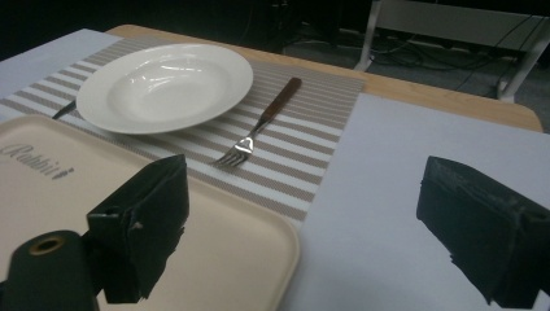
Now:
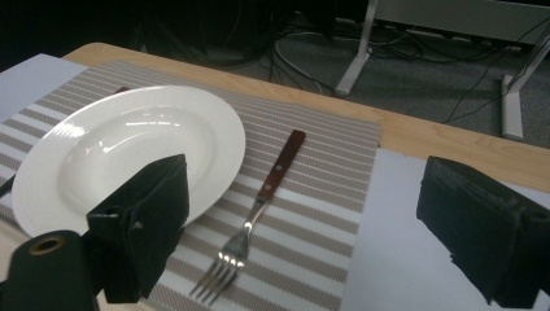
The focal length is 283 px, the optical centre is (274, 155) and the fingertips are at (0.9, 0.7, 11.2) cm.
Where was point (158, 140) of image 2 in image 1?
[186, 81]
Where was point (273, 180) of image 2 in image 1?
[274, 107]
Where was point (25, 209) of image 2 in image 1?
[86, 112]
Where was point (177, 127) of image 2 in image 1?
[199, 72]
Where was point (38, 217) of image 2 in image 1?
[95, 116]
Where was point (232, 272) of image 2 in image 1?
[240, 160]
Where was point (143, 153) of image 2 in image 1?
[173, 89]
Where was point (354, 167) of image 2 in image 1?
[339, 103]
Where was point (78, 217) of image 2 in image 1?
[123, 121]
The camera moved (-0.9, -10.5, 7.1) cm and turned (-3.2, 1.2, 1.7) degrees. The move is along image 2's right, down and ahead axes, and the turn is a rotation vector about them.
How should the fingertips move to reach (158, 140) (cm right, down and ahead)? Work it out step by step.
Match in image 1: (186, 81)
Lens distortion: small
Corrected for the turn = (186, 81) rotated by (3.2, -1.2, -1.7) degrees = (176, 66)
Shift in y = 66 - 140 = -74 px
Pixels from centre = 66 - 155 = -89 px
Depth = (focal length · move down - pixels from centre · move ahead) / shift = (283 · (-10.5) - (-89) · 7.1) / (-74) = (-2971.5 - (-631.9)) / (-74) = -2339.6 / (-74) = 31.6 cm
Right of the camera = (x - centre x) · depth / focal length = (158 - 274) · 31.6 / 283 = -13.0 cm
Down from the camera = (y - centre y) · depth / focal length = (140 - 155) · 31.6 / 283 = -1.7 cm
Offset = (right, down, depth) - fingertips = (-13.0, -1.7, 31.6) - (0.9, 0.7, 11.2) = (-13.9, -2.4, 20.4) cm
Between the fingers? no
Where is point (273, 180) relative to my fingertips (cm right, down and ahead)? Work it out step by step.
Match in image 1: (274, 107)
Lens distortion: small
Corrected for the turn = (274, 107) rotated by (3.2, -1.2, -1.7) degrees = (266, 91)
Shift in y = 91 - 180 = -89 px
Pixels from centre = 91 - 155 = -64 px
Depth = (focal length · move down - pixels from centre · move ahead) / shift = (283 · (-10.5) - (-64) · 7.1) / (-89) = (-2971.5 - (-454.4)) / (-89) = -2517.1 / (-89) = 28.3 cm
Right of the camera = (x - centre x) · depth / focal length = (273 - 274) · 28.3 / 283 = -0.1 cm
Down from the camera = (y - centre y) · depth / focal length = (180 - 155) · 28.3 / 283 = 2.5 cm
Offset = (right, down, depth) - fingertips = (-0.1, 2.5, 28.3) - (0.9, 0.7, 11.2) = (-1.0, 1.8, 17.1) cm
Between the fingers? no
